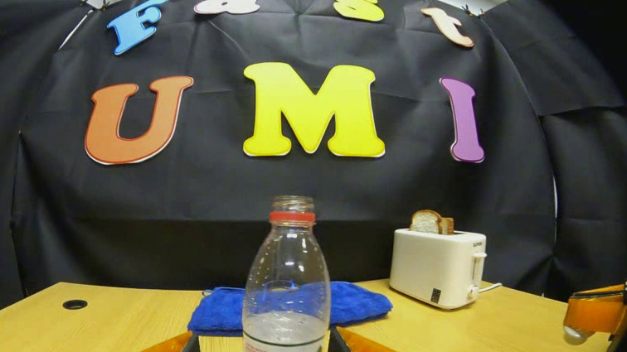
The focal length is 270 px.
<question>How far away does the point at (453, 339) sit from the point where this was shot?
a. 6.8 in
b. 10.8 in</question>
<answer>b</answer>
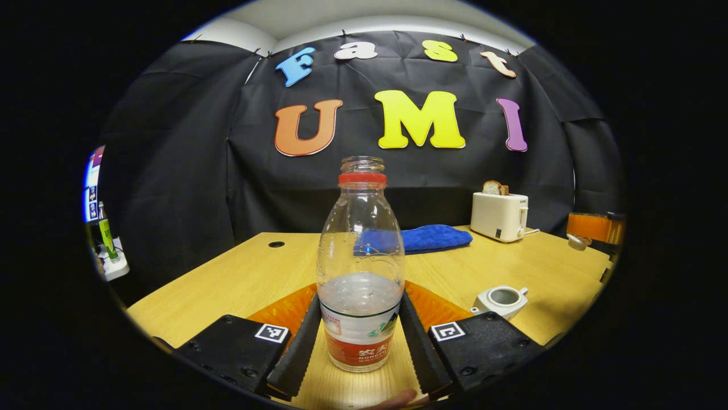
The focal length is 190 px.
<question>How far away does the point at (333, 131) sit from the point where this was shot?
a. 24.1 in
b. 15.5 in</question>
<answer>a</answer>
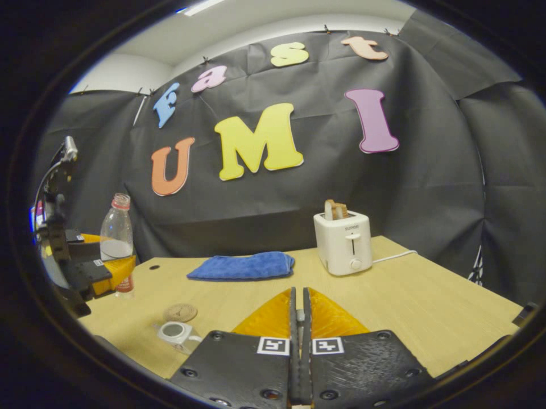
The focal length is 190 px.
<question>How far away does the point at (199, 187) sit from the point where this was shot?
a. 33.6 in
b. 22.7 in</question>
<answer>a</answer>
